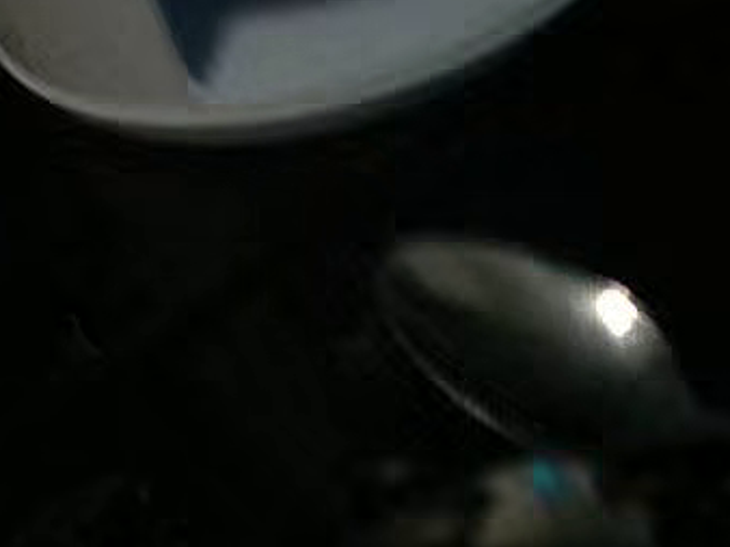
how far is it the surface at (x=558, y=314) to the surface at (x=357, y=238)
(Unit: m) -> Looks like 0.064 m.
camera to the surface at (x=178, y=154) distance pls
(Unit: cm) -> I'd say 26.3 cm.
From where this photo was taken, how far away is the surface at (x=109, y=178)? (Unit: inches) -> Maybe 10.3 in.
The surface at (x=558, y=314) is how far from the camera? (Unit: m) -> It's 0.182 m away.
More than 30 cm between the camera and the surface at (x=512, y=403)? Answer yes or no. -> No
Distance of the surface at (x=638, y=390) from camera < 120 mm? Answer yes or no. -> No
